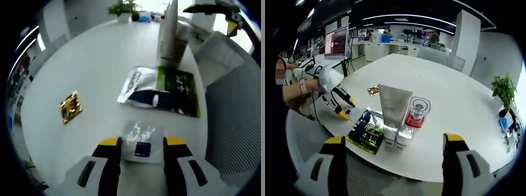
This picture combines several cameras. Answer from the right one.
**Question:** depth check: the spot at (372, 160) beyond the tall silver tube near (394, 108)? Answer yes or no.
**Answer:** yes

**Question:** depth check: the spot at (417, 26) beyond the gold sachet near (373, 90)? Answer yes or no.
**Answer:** yes

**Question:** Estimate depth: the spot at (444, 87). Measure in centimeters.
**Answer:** approximately 50.6 centimeters

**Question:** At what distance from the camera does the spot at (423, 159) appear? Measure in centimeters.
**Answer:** approximately 19.6 centimeters

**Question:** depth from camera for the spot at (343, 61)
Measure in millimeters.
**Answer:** approximately 465 millimeters

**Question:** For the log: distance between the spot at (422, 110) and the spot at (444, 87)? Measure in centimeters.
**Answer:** approximately 46.9 centimeters

